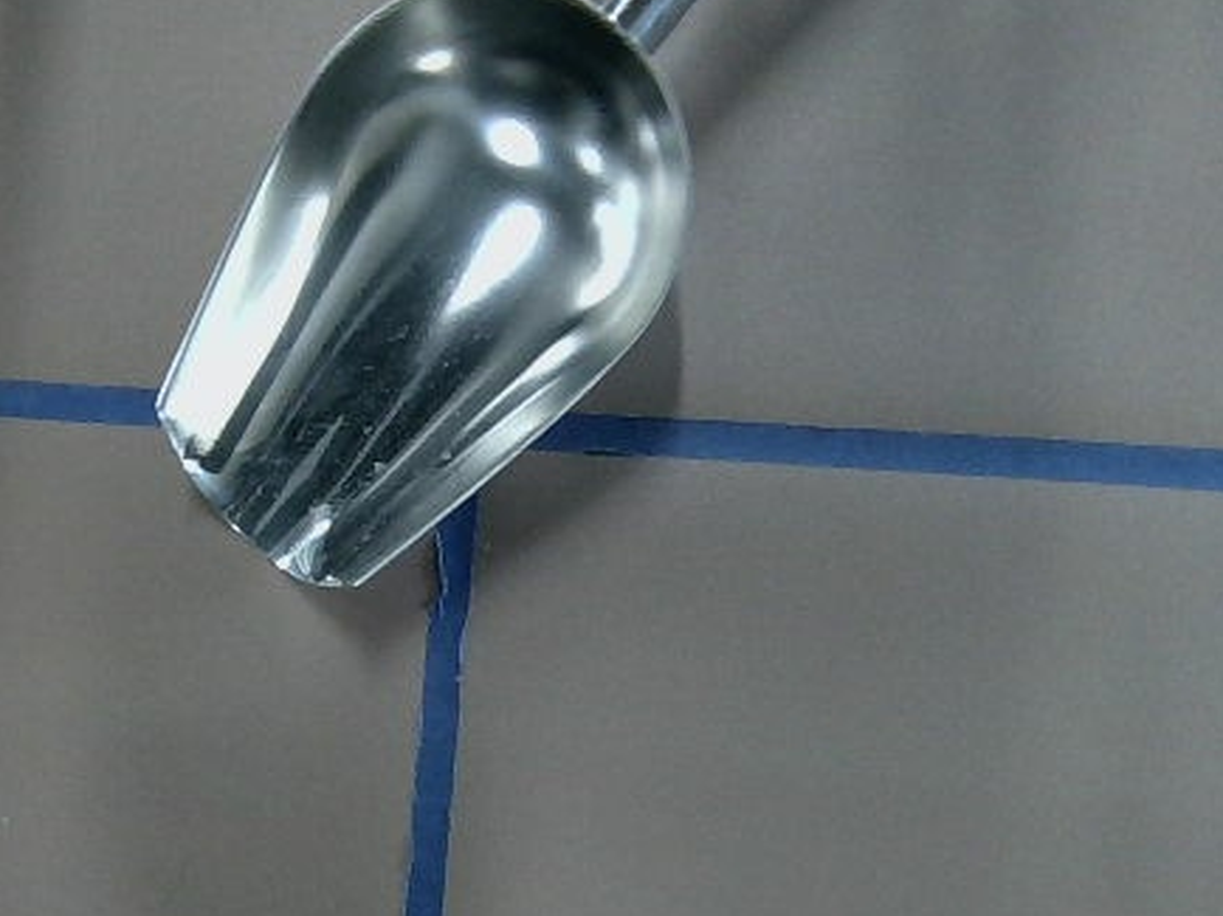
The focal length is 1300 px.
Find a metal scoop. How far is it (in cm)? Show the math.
Location: (446, 277)
Opposite edges: (281, 141), (646, 324)
Apparent span = sqrt((646 - 281)**2 + (324 - 141)**2) = 408 px
Real span ~ 9.6 cm
Depth = focal length * real span / apparent span = 1300 * 9.6 / 408 = 30.6 cm
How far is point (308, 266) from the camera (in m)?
0.314
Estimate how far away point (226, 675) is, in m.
0.339
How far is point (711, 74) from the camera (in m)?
0.330
